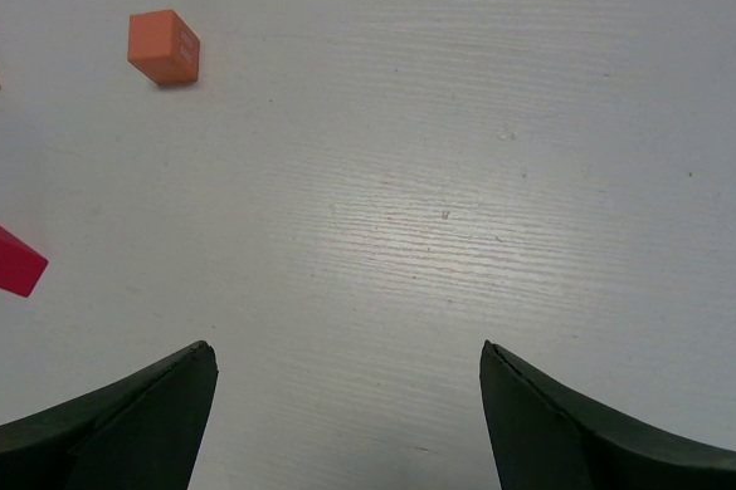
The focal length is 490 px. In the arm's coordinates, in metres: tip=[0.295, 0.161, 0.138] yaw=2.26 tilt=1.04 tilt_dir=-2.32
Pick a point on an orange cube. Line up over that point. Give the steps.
Orange cube: pixel (161, 47)
Where the gripper would land: (404, 360)
Offset right in the picture ≈ -0.137 m
Offset up in the picture ≈ 0.181 m
Picture right, in the arm's axes = (cos(yaw), sin(yaw)) = (cos(2.26), sin(2.26)) = (-0.636, 0.772)
Picture up, in the arm's axes = (-sin(yaw), cos(yaw)) = (-0.772, -0.636)
Move = offset right * picture right + offset up * picture up = -0.137 * (-0.636, 0.772) + 0.181 * (-0.772, -0.636) = (-0.053, -0.221) m
New position = tip + move = (0.295, 0.161) + (-0.053, -0.221) = (0.242, -0.060) m
Distance to move = sqrt((-0.053)^2 + (-0.221)^2) = 0.227 m
Lined up before the move (within 0.02 m)? 0.227 >= 0.02, so no
